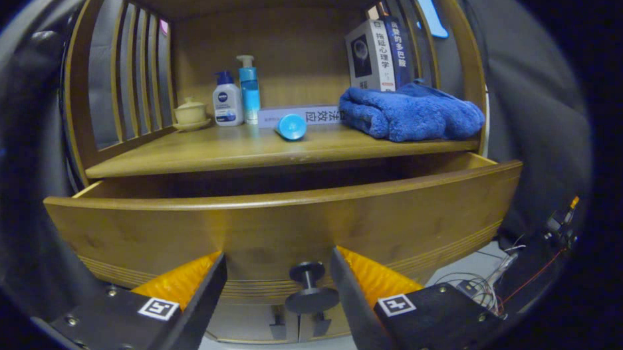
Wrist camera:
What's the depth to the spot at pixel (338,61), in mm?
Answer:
502 mm
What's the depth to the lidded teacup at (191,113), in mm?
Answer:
395 mm
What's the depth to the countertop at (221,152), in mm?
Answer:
220 mm
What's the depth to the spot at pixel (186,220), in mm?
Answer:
123 mm
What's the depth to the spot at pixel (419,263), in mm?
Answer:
183 mm
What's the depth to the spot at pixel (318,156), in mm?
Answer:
211 mm
